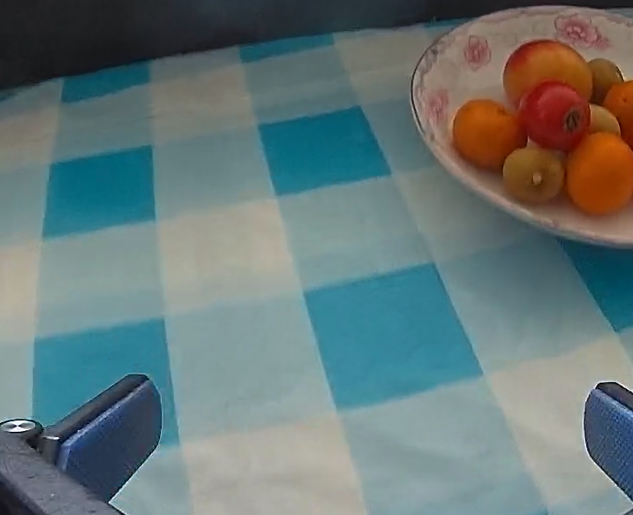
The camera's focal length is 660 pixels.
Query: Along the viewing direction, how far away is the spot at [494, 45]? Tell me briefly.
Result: Roughly 33.5 centimetres from the viewpoint.
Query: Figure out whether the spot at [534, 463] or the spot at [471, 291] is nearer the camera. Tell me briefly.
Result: Closer: the spot at [534, 463]
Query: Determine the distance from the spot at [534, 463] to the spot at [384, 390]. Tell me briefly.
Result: Somewhere around 5.9 centimetres.
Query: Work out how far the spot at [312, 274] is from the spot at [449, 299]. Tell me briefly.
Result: It's about 5.7 centimetres.
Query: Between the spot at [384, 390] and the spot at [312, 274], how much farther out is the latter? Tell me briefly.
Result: That's about 3.8 centimetres.
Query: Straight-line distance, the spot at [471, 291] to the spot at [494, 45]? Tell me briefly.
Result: Just about 15.3 centimetres.
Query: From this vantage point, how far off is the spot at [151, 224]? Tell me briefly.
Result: Roughly 29.4 centimetres from the viewpoint.
